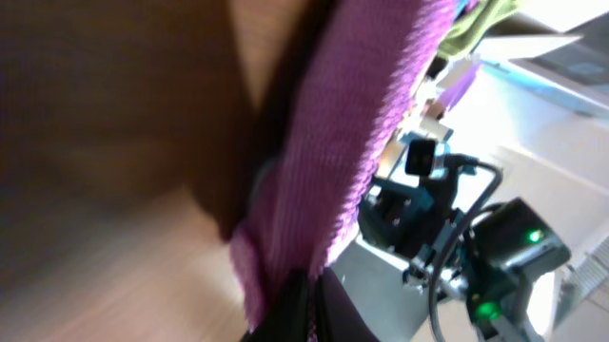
More than 9 cm between the camera and the surface at (x=199, y=73)? Format: JSON -> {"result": false}
Tell me how far into the scene the surface at (x=41, y=286) sits, measured from the camera. Use cm. Format: JSON -> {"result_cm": 5.5}
Which is more close to camera, the surface at (x=591, y=205) or the surface at (x=108, y=318)? Format: JSON -> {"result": "surface at (x=108, y=318)"}
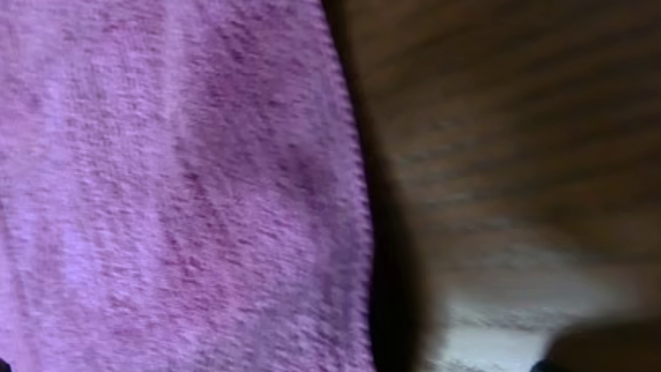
More than 7 cm between the camera and the surface at (x=406, y=195)? Format: JSON -> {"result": true}
Tell me how far into the scene the surface at (x=570, y=351) sits, measured from the camera. Use cm. Format: JSON -> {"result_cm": 9.4}
Which is more close to camera, the surface at (x=168, y=332) or the surface at (x=351, y=25)? Format: JSON -> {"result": "surface at (x=351, y=25)"}
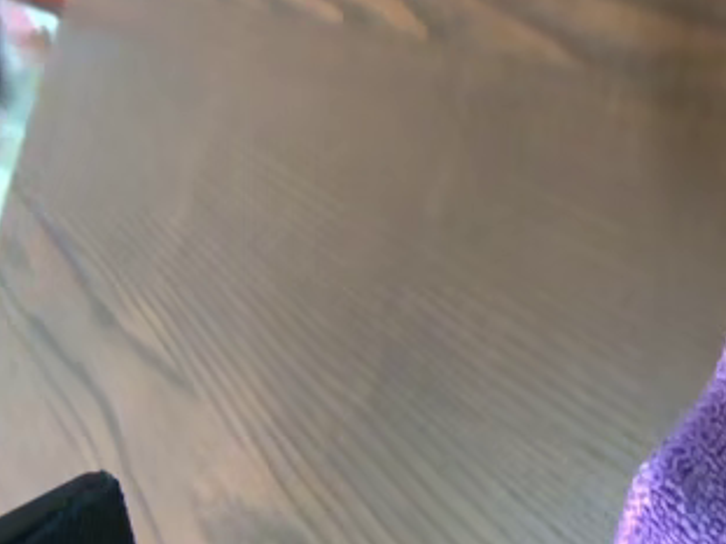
More than 20 cm between the camera and the surface at (x=402, y=257)? Format: JSON -> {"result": true}
Tell me how far into the scene the surface at (x=479, y=426) sits, measured from the camera. Use cm. Format: JSON -> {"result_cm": 22.1}
Which is more close to camera, the surface at (x=208, y=407) or the surface at (x=675, y=106)? Format: JSON -> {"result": "surface at (x=675, y=106)"}
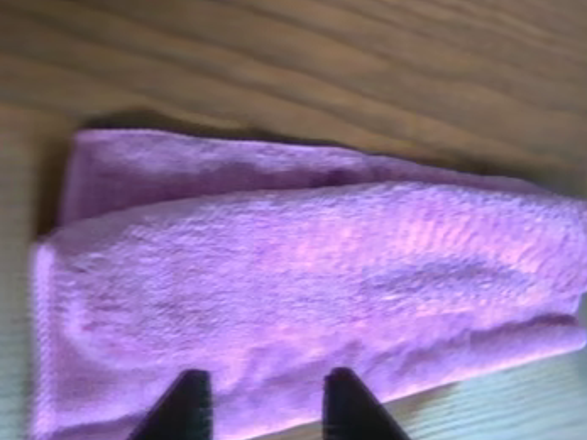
More than 10 cm between the camera and the surface at (x=335, y=349)? Format: JSON -> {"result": true}
Tell me how far into the scene the surface at (x=185, y=315) sits, measured from the camera. Use cm. Format: JSON -> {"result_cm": 18.8}
Which is more close to camera, the surface at (x=286, y=119) or the surface at (x=586, y=269)? Format: JSON -> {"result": "surface at (x=286, y=119)"}
